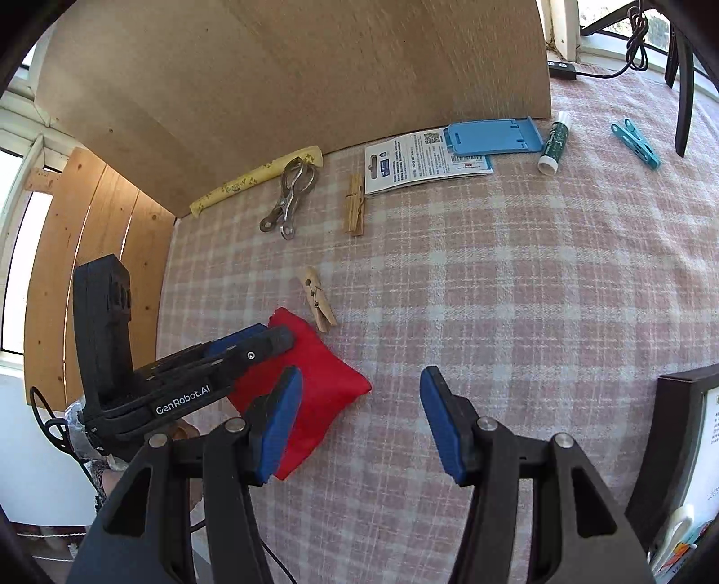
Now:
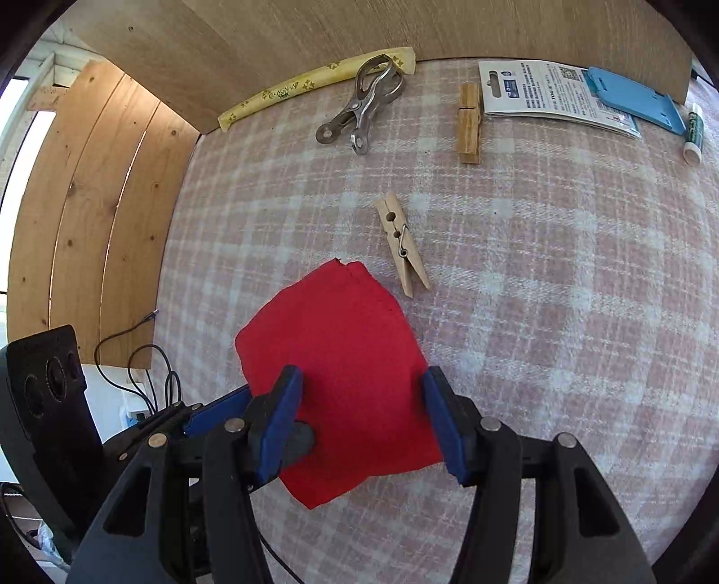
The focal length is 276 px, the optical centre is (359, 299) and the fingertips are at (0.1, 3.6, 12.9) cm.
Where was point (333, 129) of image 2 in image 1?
[271, 220]
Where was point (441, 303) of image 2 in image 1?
[344, 333]
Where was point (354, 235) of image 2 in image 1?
[290, 297]
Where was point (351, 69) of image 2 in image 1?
[280, 167]
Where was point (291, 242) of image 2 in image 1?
[253, 306]
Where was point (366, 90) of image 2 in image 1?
[289, 187]
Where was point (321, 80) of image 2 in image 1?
[261, 177]
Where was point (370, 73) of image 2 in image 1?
[293, 169]
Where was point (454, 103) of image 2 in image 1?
[347, 189]
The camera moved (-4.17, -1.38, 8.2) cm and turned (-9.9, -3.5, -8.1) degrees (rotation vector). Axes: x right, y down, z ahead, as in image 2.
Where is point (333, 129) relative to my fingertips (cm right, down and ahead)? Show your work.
In image 1: (271, 220)
Lens distortion: too large to triangulate
Estimated depth ≈ 17.7 cm
Right of the camera ≈ -1.9 cm
Down from the camera ≈ -12.7 cm
Offset = (right, down, depth) − fingertips = (-1.9, -12.7, 17.7) − (0.1, 3.6, 12.9) = (-2.0, -16.3, 4.8) cm
Between the fingers? no
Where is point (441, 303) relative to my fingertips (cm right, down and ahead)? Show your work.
In image 1: (344, 333)
Lens distortion: small
Without the rotation = (344, 333) rotated by (9.9, 3.5, 8.1) degrees = (360, 284)
Parallax in x = 360 − 441 = -81 px
Pixels from centre = 360 − 359 = 1 px
Depth = (focal length × move right − pixels from centre × move ahead) / parallax = (276 × (-4.17) − 1 × 8.2) / (-81) = (-1150.92 − 8.2) / (-81) = -1159.12 / (-81) = 14.3 cm
Right of the camera = (x − centre x) × depth / focal length = (441 − 359) × 14.3 / 276 = 4.2 cm
Down from the camera = (y − centre y) × depth / focal length = (303 − 299) × 14.3 / 276 = 0.2 cm
Offset = (right, down, depth) − fingertips = (4.2, 0.2, 14.3) − (0.1, 3.6, 12.9) = (4.1, -3.4, 1.4) cm
Between the fingers? no
